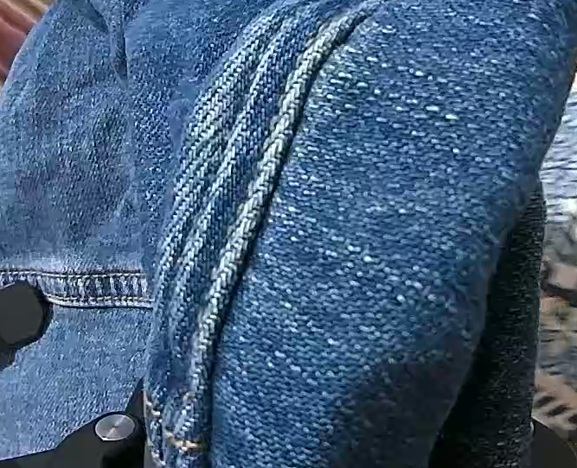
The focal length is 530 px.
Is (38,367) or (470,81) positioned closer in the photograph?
(470,81)

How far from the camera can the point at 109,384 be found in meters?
0.136

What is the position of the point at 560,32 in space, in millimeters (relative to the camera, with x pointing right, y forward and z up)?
(35, 58, 25)

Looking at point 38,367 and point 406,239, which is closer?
point 406,239

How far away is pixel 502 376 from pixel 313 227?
0.115ft

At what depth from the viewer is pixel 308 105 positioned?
62mm

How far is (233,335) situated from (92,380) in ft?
0.317

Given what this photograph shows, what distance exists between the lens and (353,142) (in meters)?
0.060

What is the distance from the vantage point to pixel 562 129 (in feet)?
0.937

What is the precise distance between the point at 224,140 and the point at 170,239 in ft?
0.048

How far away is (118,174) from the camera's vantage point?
148 mm

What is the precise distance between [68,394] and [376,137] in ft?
0.414

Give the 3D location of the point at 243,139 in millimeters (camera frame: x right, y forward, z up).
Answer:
(-6, 65, 12)

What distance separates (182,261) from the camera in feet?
0.218

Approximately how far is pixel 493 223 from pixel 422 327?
0.014 metres

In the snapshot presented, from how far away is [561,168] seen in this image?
27.8cm

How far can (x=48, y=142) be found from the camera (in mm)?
160

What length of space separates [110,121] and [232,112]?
0.303 feet

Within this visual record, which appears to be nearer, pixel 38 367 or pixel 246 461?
pixel 246 461

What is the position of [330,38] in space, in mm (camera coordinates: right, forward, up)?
(5, 63, 24)

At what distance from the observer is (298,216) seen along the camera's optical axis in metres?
0.061
